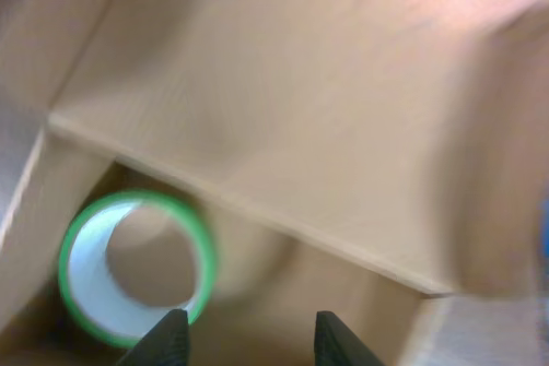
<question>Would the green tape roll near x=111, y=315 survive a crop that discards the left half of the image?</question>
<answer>no</answer>
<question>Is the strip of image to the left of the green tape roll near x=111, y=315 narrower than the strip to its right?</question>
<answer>yes</answer>
